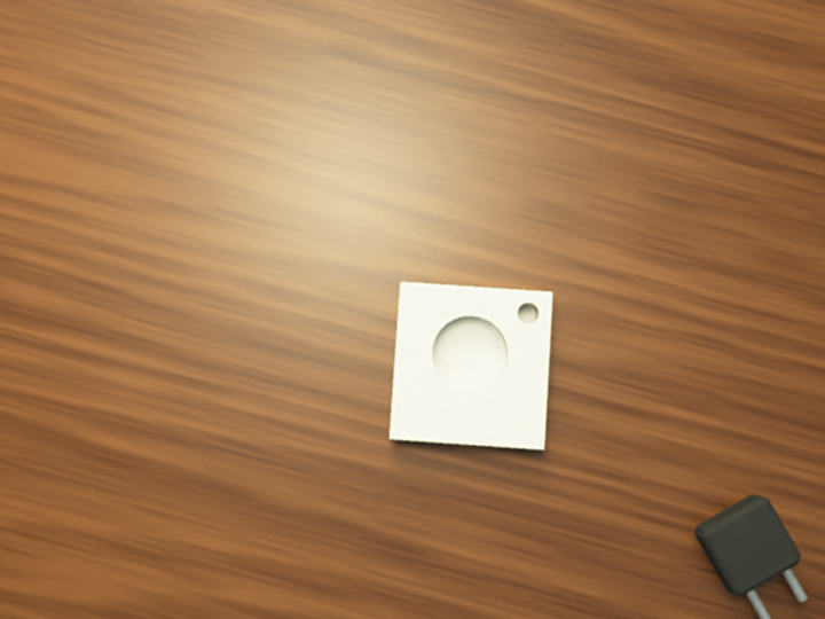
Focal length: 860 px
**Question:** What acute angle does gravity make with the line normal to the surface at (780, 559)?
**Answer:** 0 degrees

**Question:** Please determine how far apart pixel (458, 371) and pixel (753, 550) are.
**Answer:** 15.2cm

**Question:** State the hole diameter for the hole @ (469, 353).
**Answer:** 3.5cm

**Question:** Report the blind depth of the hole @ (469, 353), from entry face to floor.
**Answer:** 0.9cm

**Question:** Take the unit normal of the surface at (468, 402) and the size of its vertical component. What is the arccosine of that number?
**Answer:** 0 degrees

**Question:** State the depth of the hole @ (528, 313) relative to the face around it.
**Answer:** 1.2cm

